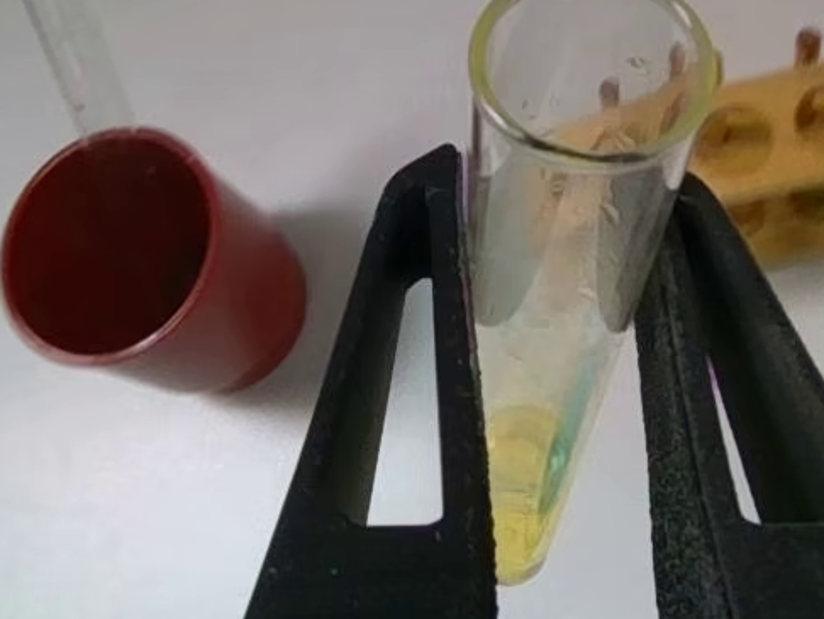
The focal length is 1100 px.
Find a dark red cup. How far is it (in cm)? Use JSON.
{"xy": [148, 262], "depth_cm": 43.4}
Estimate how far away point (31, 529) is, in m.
0.436
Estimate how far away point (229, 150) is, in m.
0.468
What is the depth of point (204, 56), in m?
0.487
